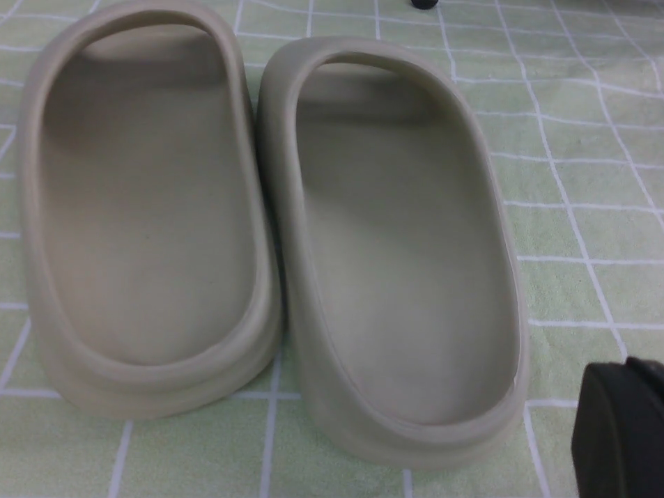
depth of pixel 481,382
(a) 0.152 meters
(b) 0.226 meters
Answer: b
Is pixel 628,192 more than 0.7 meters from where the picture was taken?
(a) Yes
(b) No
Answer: b
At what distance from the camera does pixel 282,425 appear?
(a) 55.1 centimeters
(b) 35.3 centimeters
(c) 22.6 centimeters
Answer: c
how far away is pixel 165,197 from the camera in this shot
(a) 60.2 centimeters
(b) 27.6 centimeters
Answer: b
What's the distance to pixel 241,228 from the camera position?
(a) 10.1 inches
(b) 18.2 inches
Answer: a
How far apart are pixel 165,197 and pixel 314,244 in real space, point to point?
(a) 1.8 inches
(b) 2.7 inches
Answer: b
